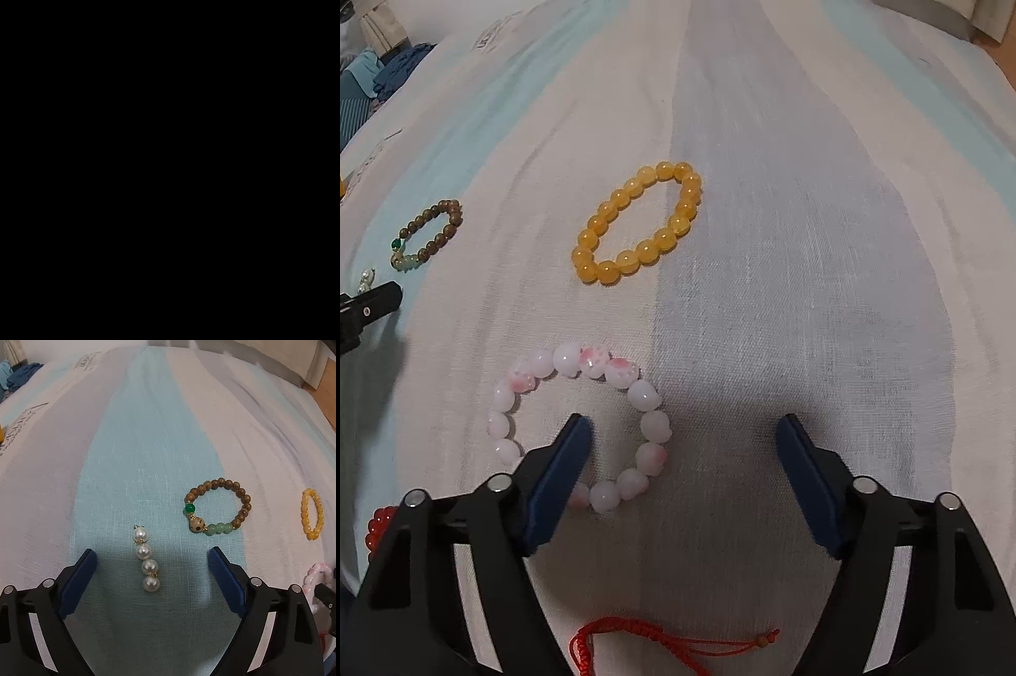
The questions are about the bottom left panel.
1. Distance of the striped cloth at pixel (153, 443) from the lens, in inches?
6.7 in.
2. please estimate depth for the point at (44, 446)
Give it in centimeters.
15.8 cm.
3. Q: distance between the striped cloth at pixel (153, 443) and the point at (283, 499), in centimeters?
16.8 cm.
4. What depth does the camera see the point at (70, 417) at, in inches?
7.7 in.
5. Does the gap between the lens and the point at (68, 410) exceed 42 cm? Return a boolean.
False
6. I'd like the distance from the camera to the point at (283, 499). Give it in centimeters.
15.5 cm.
